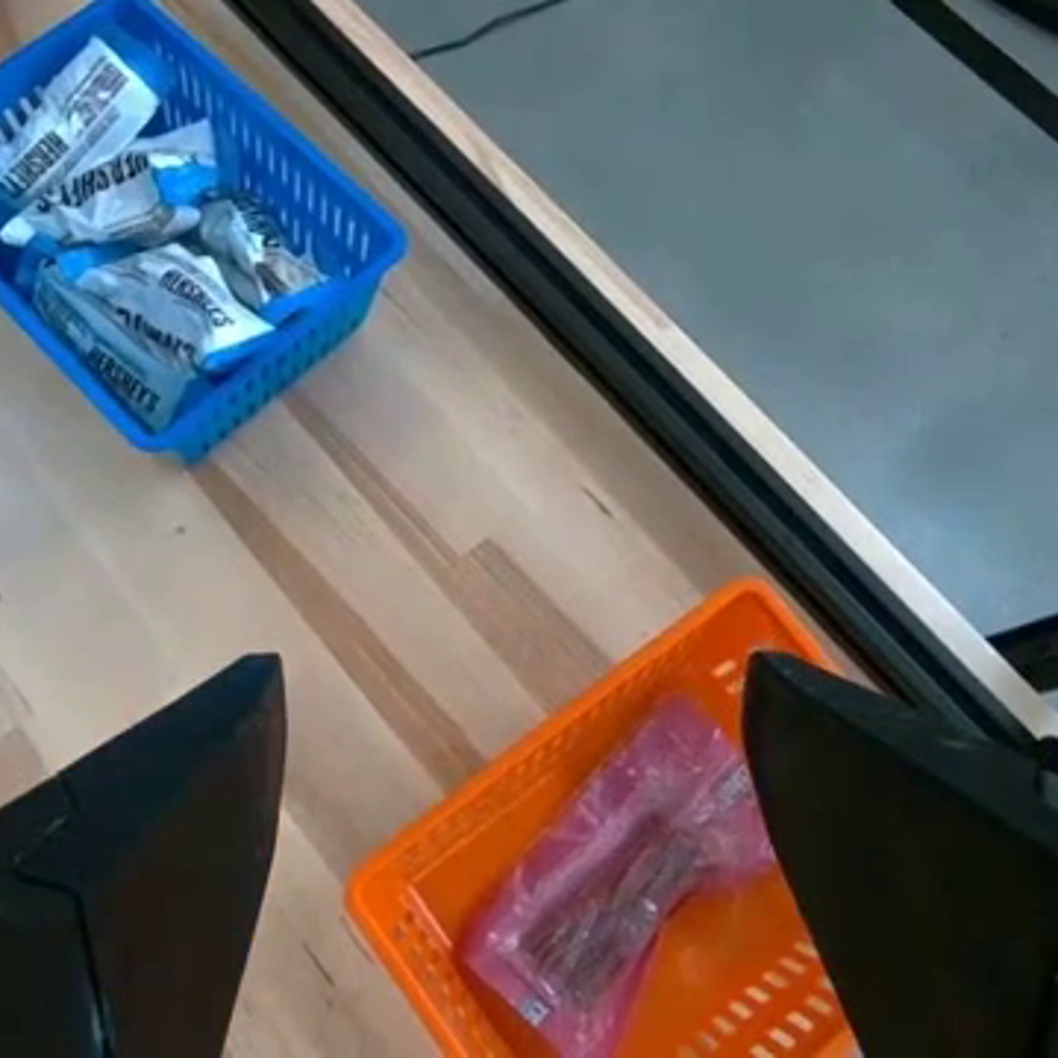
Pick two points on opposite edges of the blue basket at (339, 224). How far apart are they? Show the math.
Actual span ~ 15.1 cm
Opposite edges: (6, 60), (300, 372)
Span in pixels = sqrt((300 - 6)**2 + (372 - 60)**2) = 429 px
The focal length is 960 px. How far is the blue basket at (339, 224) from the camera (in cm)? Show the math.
Distance from the camera = focal length * actual span / span in pixels = 960 * 15.1 / 429 = 33.8 cm
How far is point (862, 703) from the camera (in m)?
0.090
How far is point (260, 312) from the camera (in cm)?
31.7
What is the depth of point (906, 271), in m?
1.416
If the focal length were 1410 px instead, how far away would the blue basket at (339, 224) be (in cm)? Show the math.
Distance from the camera = focal length * actual span / span in pixels = 1410 * 15.1 / 429 = 49.6 cm
